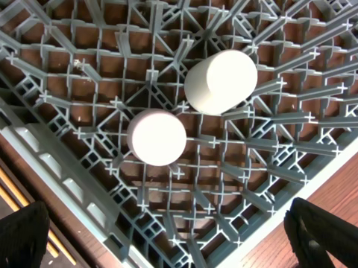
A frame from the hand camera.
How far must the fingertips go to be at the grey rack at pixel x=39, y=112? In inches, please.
12
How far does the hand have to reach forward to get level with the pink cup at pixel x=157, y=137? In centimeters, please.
15
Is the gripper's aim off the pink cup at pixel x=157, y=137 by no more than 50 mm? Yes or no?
yes
